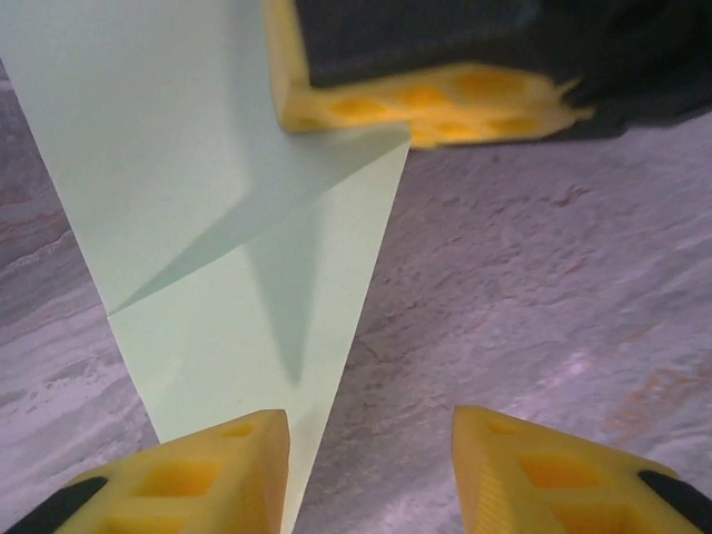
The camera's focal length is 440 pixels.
(1) Let me check the distance from the point at (x=470, y=239) to the paper @ (x=200, y=200). (Unit: cm) Tell me briefly.
Solution: roughly 8.2 cm
(2) What's the distance to the paper @ (x=200, y=200) from the camera position, in cm? Tell me briefly.
Solution: It's 12.7 cm away.
(3) what is distance between the point at (x=580, y=199) and the point at (x=228, y=132)
(Unit: cm) Tell me briefly.
Solution: They're about 10.9 cm apart.
(4) I'm trying to tell which is farther from the camera, the point at (x=580, y=199) or the point at (x=423, y=122). Tell me briefly.
Solution: The more distant is the point at (x=580, y=199).
(5) Give the 3D distance separating the point at (x=423, y=122) and the point at (x=100, y=377). (Unit: cm) Tell me briefly.
Solution: Around 11.8 cm.
(6) From where this photo was taken, how far away is the point at (x=228, y=132), in cm? Tell me briefly.
Solution: 12.6 cm.
